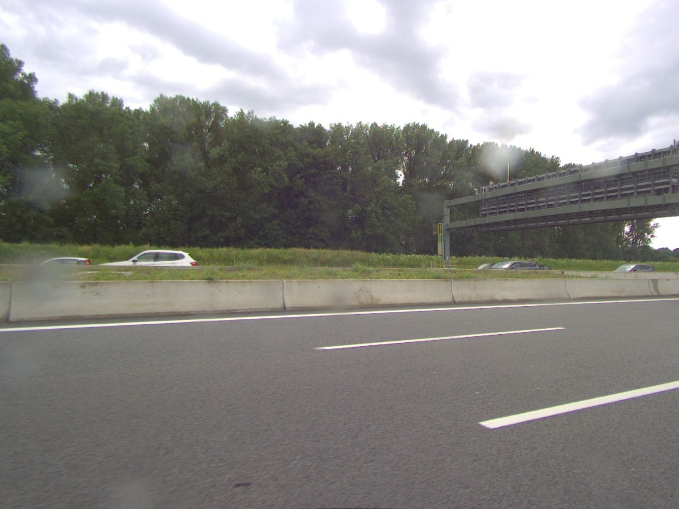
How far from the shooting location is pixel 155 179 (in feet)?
259

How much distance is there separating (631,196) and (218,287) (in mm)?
37079

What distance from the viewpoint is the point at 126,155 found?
2700 inches

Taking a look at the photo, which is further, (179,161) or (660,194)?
(179,161)

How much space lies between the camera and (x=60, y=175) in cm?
6377

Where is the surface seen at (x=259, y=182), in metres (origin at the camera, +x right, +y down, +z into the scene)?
(-13.52, -11.84, 71.82)

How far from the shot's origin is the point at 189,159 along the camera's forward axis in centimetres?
6896

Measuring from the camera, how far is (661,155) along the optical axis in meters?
32.8

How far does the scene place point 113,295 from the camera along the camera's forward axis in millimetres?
9885

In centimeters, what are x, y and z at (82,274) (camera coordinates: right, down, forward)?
(-621, 47, 1030)

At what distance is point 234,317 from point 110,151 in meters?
80.6

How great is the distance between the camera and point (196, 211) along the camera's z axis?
232ft

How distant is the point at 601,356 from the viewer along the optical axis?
20.8ft

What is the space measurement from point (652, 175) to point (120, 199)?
68154 mm

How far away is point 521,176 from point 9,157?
73275 millimetres

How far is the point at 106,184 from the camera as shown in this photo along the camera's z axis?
62.5 meters

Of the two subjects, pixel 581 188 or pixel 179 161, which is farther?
pixel 179 161

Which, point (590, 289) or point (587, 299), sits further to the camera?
point (590, 289)

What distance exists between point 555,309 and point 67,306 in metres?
12.8

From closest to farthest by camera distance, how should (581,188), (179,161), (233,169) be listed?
(581,188) < (179,161) < (233,169)

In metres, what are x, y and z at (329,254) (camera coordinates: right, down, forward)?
(-1.23, -0.01, 55.21)

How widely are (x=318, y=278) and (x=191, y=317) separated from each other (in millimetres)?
3912

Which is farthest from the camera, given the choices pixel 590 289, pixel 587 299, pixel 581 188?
pixel 581 188
